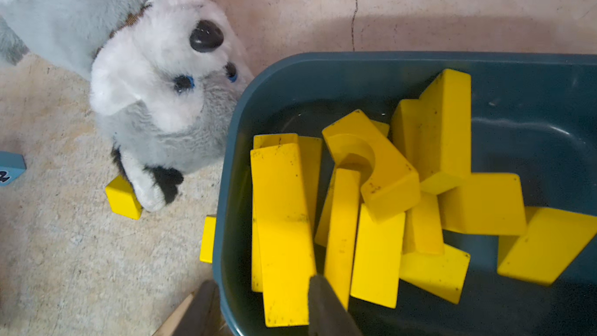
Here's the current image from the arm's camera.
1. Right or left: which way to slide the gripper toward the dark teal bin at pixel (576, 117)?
right
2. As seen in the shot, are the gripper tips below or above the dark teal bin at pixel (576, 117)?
below
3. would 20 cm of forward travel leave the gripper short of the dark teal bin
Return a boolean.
false
